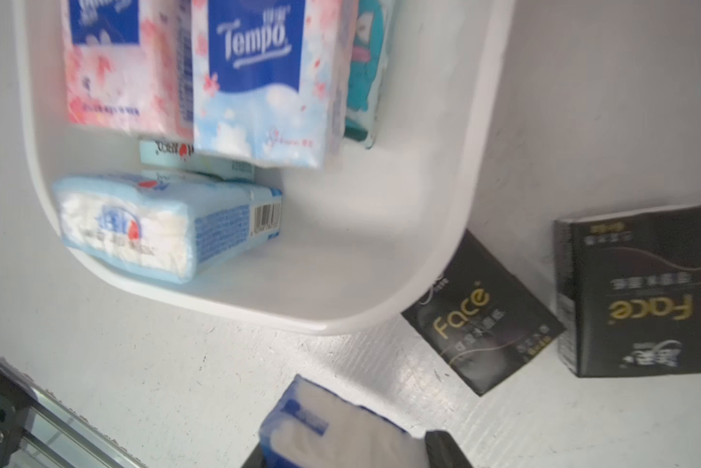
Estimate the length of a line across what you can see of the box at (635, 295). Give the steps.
Real size ≈ 6.1 cm
Edge pixels: (632, 211), (639, 375)
Size in pixels = √((639 − 632)² + (375 − 211)²) = 164 px
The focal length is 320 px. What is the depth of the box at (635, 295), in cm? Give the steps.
Depth = focal length × real size ÷ size in pixels = 320 × 6.1 ÷ 164 = 11.9 cm
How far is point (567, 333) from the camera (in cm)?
13.9
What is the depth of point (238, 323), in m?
0.19
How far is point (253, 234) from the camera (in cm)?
13.4
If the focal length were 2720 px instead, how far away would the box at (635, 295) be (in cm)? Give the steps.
Depth = focal length × real size ÷ size in pixels = 2720 × 6.1 ÷ 164 = 101.2 cm
